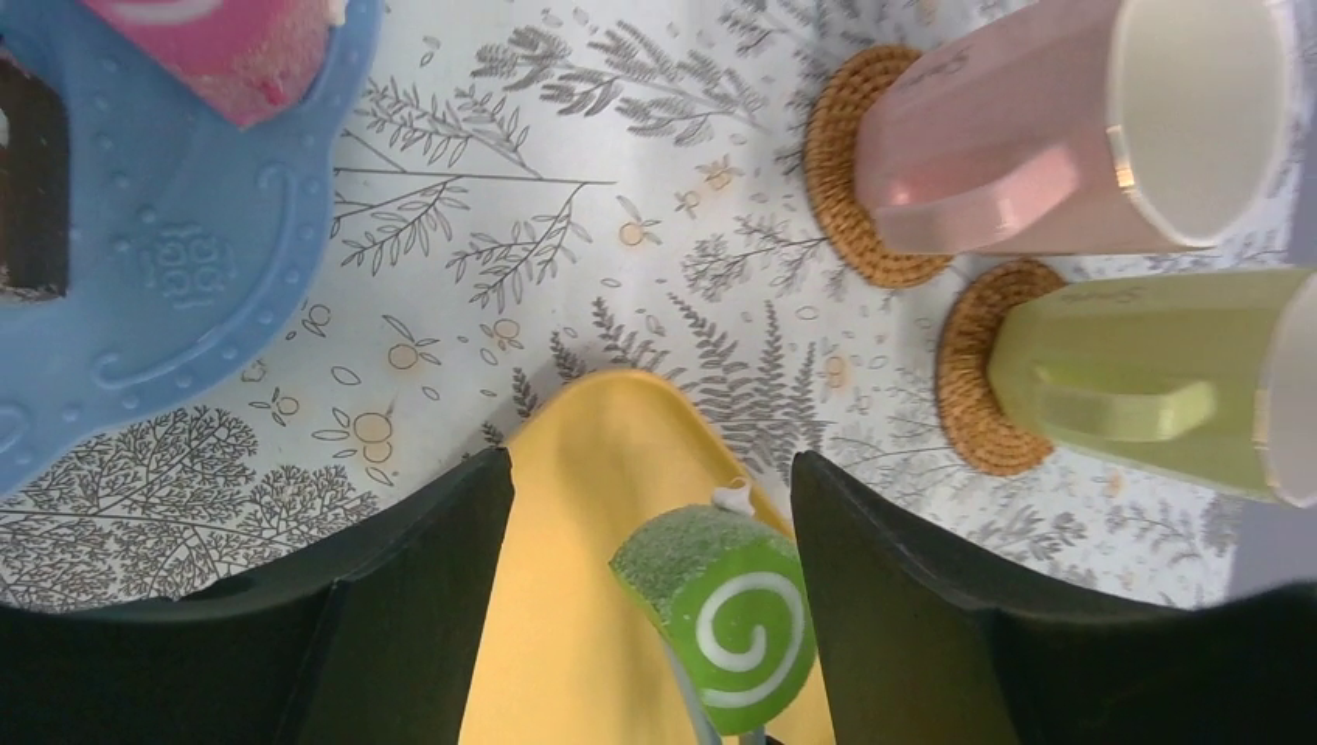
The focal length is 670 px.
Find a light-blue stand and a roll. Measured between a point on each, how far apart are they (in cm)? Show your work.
Light-blue stand: pixel (171, 264), depth ≈ 17.5 cm
Roll: pixel (730, 615), depth ≈ 17.5 cm
Offset across the image ≈ 17.4 cm
Depth offset = 17.5 − 17.5 = 0.0 cm
Distance = √(offset across the image² + depth offset²) = √(17.4² + 0.0²) = 17.4 cm
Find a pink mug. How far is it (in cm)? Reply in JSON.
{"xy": [1058, 123], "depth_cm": 17.1}
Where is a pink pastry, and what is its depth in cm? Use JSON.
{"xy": [232, 47], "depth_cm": 14.4}
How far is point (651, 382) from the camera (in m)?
0.235
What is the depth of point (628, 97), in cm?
23.2
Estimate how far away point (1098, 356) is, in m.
0.253
